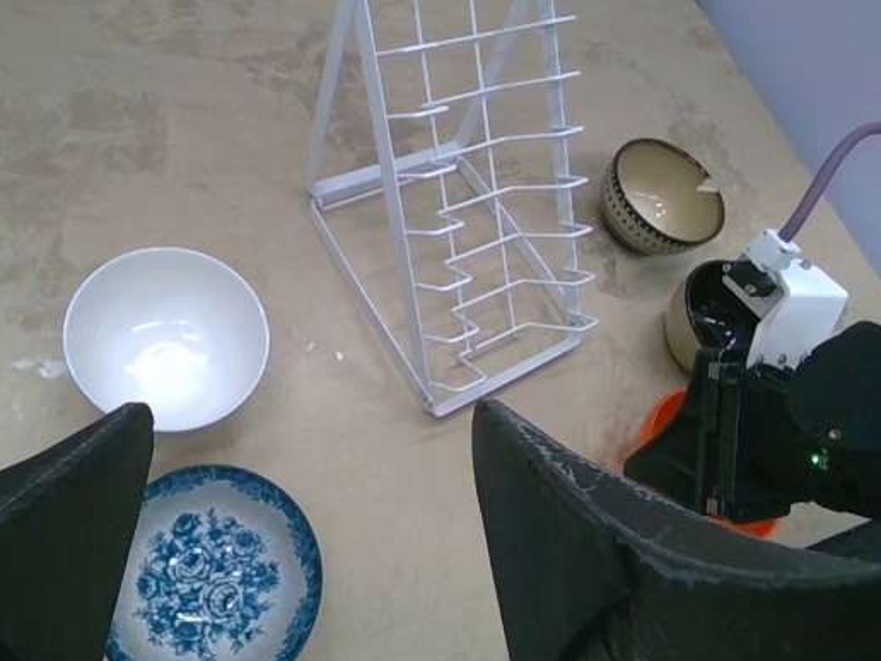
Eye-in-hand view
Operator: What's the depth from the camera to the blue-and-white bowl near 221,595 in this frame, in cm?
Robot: ~38.4 cm
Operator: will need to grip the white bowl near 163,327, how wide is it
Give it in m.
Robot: ~0.117 m
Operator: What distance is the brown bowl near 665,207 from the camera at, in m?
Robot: ~0.624 m
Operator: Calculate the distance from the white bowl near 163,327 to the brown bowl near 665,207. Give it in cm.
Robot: ~47.5 cm
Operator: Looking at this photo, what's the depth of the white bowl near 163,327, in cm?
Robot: ~42.3 cm
